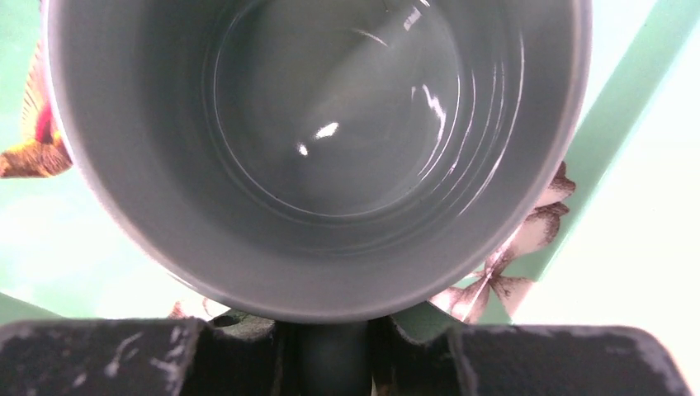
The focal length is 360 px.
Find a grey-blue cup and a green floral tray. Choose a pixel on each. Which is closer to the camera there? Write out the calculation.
Grey-blue cup: at (319, 140), depth ≈ 13.7 cm
Green floral tray: at (76, 271), depth ≈ 16.2 cm
Compare the depths: 13.7 < 16.2
Closer: grey-blue cup
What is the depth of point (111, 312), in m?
0.17
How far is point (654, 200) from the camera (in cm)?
15.3
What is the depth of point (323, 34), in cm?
12.9
